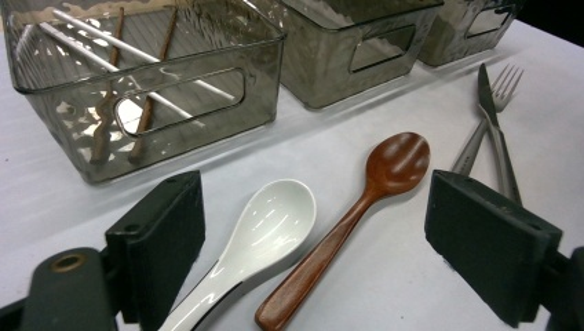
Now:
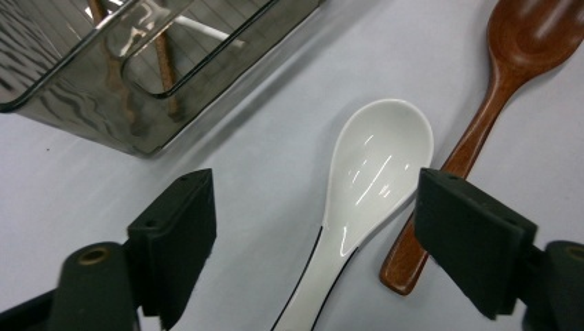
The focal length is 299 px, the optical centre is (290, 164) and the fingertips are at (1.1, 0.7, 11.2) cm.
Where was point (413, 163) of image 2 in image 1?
[302, 221]
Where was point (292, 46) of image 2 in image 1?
[239, 142]
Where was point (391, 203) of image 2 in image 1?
[281, 251]
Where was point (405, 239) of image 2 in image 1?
[286, 286]
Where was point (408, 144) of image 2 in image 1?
[301, 209]
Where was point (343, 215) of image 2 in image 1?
[239, 252]
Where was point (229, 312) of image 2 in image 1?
out of view
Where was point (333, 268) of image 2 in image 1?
[217, 293]
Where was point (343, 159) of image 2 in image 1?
[253, 211]
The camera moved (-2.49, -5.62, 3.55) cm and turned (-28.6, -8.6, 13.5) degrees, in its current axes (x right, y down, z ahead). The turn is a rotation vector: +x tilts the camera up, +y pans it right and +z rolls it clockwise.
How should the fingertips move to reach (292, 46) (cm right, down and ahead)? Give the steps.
In image 1: (239, 142)
Lens distortion: small
Corrected for the turn = (239, 142) rotated by (28.6, 8.6, -13.5) degrees = (256, -15)
Shift in y = -15 − 46 = -61 px
Pixels from centre = -15 − 164 = -179 px
Depth = (focal length × move down − pixels from centre × move ahead) ÷ shift = (299 × (-5.62) − (-179) × 3.55) ÷ (-61) = (-1680.38 − (-635.45)) ÷ (-61) = -1044.93 ÷ (-61) = 17.1 cm
Right of the camera = (x − centre x) × depth ÷ focal length = (292 − 290) × 17.1 ÷ 299 = 0.1 cm
Down from the camera = (y − centre y) × depth ÷ focal length = (46 − 164) × 17.1 ÷ 299 = -6.7 cm
Offset = (right, down, depth) − fingertips = (0.1, -6.7, 17.1) − (1.1, 0.7, 11.2) = (-1.0, -7.4, 5.9) cm
Between the fingers? no
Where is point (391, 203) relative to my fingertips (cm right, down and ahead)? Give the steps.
In image 1: (281, 251)
Lens distortion: small
Corrected for the turn = (281, 251) rotated by (28.6, 8.6, -13.5) degrees = (329, 94)
Shift in y = 94 − 203 = -109 px
Pixels from centre = 94 − 164 = -70 px
Depth = (focal length × move down − pixels from centre × move ahead) ÷ shift = (299 × (-5.62) − (-70) × 3.55) ÷ (-109) = (-1680.38 − (-248.5)) ÷ (-109) = -1431.88 ÷ (-109) = 13.1 cm
Right of the camera = (x − centre x) × depth ÷ focal length = (391 − 290) × 13.1 ÷ 299 = 4.4 cm
Down from the camera = (y − centre y) × depth ÷ focal length = (203 − 164) × 13.1 ÷ 299 = 1.7 cm
Offset = (right, down, depth) − fingertips = (4.4, 1.7, 13.1) − (1.1, 0.7, 11.2) = (3.3, 1.0, 1.9) cm
Between the fingers? maybe
